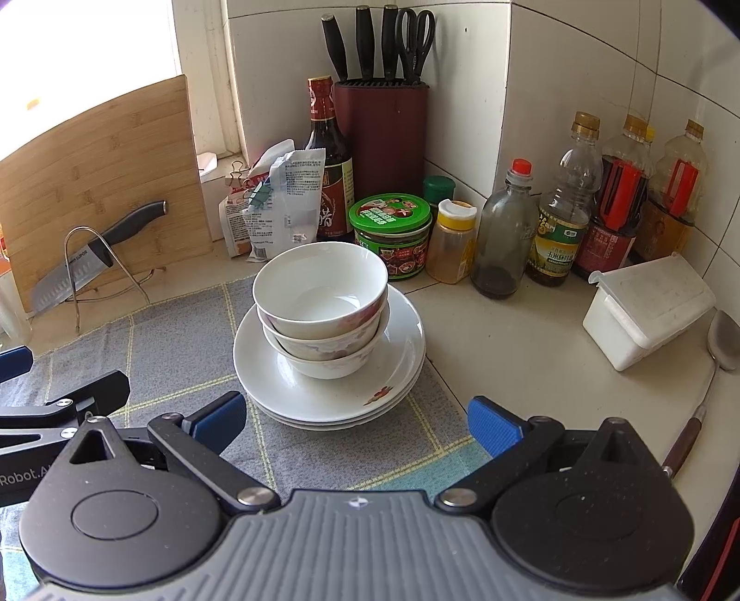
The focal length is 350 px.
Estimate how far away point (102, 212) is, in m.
0.345
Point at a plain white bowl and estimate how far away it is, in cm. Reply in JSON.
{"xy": [317, 291], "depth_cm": 30.8}
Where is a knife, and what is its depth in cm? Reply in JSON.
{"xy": [93, 257], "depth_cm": 35.4}
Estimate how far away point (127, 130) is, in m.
0.318
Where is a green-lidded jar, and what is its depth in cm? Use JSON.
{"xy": [391, 224], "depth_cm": 38.7}
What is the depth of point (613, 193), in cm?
34.9
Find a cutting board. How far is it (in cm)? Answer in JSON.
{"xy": [127, 153], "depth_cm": 33.0}
